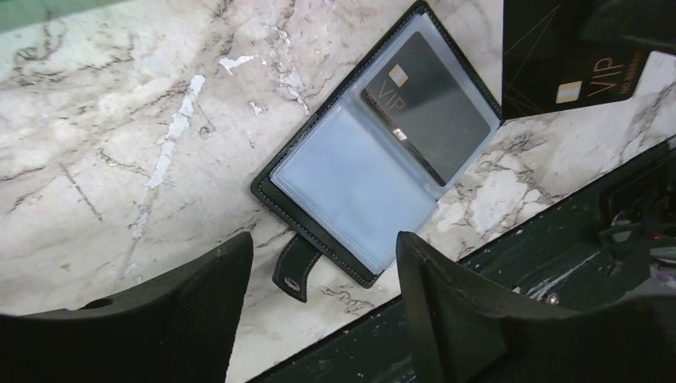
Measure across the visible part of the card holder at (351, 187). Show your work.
True size ~ 10.0 cm
Edge pixels: (317, 112), (430, 215)
Apparent size = sqrt((430 - 317)**2 + (215 - 112)**2) = 153 px
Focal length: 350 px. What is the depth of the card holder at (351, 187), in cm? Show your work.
Distance from the camera = focal length * true size / apparent size = 350 * 10.0 / 153 = 22.9 cm
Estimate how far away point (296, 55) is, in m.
0.20
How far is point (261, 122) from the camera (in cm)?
19.3
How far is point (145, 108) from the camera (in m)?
0.17
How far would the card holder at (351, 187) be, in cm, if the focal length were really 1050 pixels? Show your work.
Distance from the camera = focal length * true size / apparent size = 1050 * 10.0 / 153 = 68.6 cm
